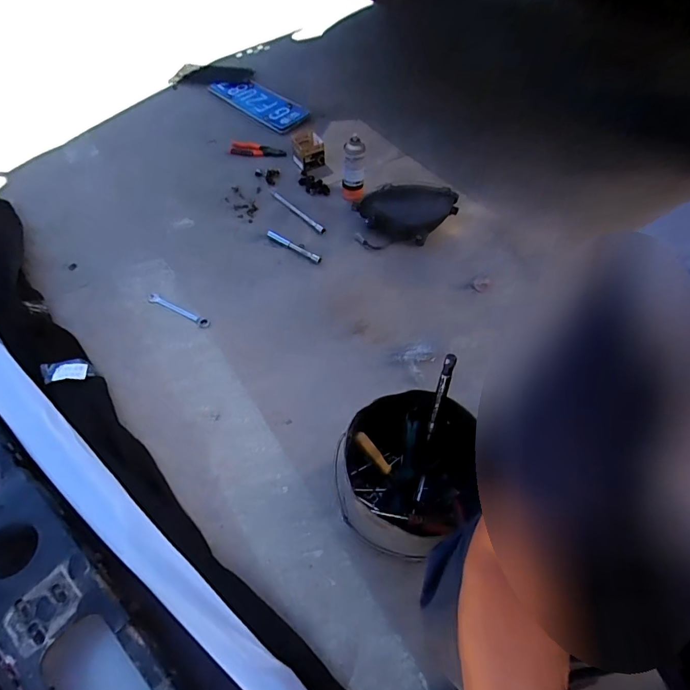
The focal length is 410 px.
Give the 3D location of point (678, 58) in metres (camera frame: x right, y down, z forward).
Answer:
(0.847, -0.728, 1.046)

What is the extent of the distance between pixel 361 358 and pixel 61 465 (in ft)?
2.006

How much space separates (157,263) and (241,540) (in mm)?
752

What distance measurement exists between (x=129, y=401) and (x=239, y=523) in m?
0.347

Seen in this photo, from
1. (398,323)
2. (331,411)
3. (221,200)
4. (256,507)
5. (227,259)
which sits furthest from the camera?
(221,200)

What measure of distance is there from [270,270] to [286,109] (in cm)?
74.9

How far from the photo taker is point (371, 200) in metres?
1.086

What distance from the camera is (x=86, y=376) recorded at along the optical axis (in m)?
0.851

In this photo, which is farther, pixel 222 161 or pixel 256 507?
pixel 222 161

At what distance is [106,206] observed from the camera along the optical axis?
1247mm

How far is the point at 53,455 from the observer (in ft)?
2.442

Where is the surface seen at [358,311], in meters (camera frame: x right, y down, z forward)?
(0.032, -0.082, 1.011)

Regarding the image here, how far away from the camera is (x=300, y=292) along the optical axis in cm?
104.3

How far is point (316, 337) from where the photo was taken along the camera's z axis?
3.157ft

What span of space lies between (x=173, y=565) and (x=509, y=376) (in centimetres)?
80.2

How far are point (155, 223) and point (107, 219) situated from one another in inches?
5.30

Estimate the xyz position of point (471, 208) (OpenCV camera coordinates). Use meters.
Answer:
(0.375, -0.404, 1.217)

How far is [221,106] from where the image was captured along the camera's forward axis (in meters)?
1.494

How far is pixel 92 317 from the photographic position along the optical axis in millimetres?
976

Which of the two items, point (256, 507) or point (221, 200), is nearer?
point (256, 507)

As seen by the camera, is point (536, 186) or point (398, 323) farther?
point (536, 186)

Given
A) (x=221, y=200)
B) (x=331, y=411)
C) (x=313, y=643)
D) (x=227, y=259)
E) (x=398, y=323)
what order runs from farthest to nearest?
(x=221, y=200)
(x=227, y=259)
(x=398, y=323)
(x=331, y=411)
(x=313, y=643)

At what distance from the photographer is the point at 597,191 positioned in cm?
129.4
